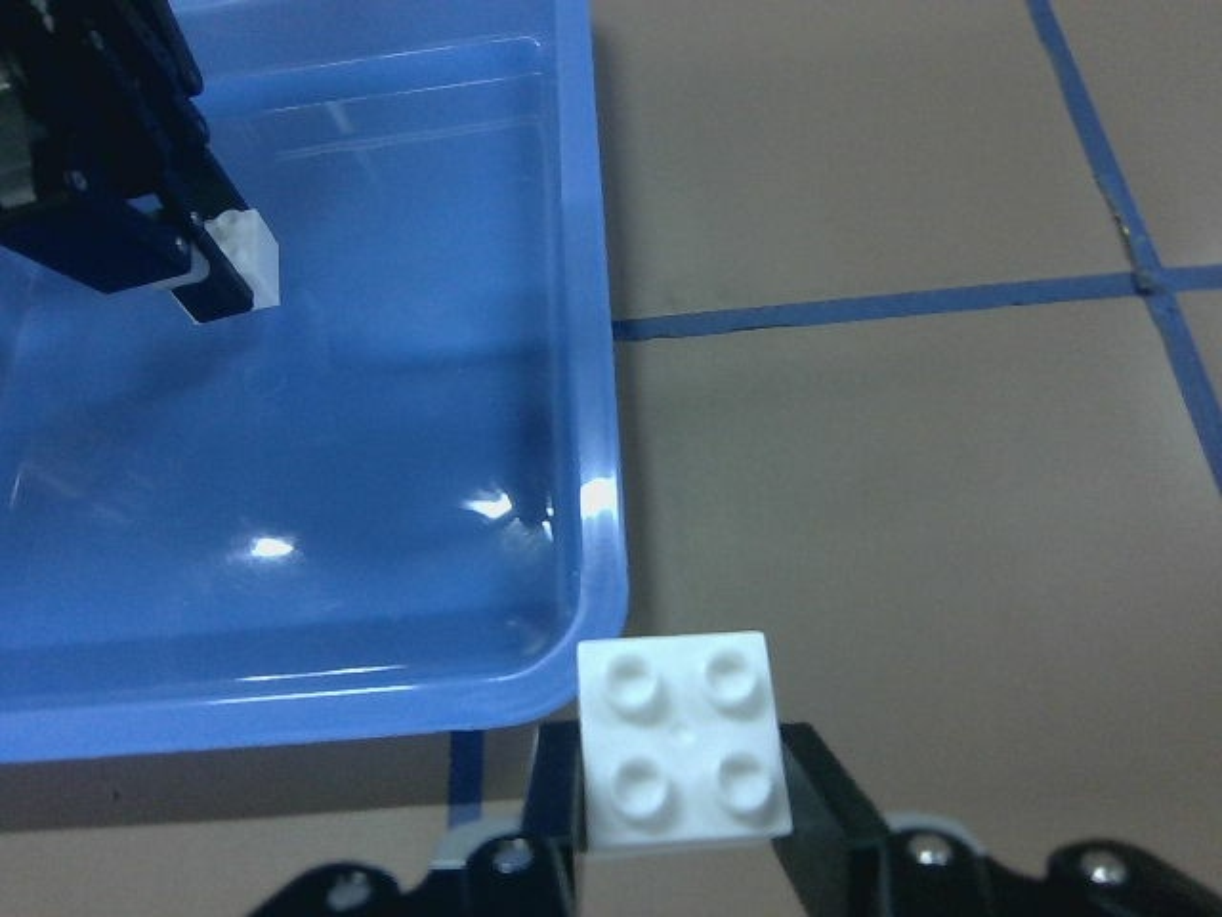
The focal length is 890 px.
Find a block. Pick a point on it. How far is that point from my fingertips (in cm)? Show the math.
Where the fingertips would meet: at (680, 780), depth ~ 16.0 cm
Block: at (680, 740), depth ~ 14.5 cm
Ahead = object depth - fingertip depth = 14.5 - 16.0 = -1.5 cm
Right of the fingertips ~ -0.1 cm
Down from the fingertips ~ -1.2 cm
Straight-line distance = sqrt(ahead**2 + right**2 + down**2) = sqrt((-1.5)**2 + (-0.1)**2 + (-1.2)**2) = 1.9 cm
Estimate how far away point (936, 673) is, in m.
0.258
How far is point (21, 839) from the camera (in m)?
0.267
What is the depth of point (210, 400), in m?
0.330
